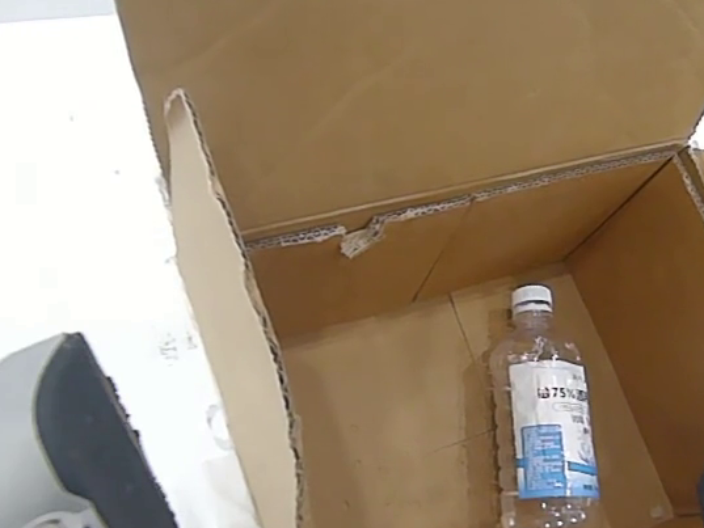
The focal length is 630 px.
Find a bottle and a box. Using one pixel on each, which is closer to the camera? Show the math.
Bottle: at (547, 459), depth ≈ 38.8 cm
Box: at (396, 136), depth ≈ 28.6 cm
Depths: 28.6 < 38.8
Closer to the camera: box
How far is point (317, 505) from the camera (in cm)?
41.9
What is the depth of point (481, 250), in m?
0.42
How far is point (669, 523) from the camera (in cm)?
46.6
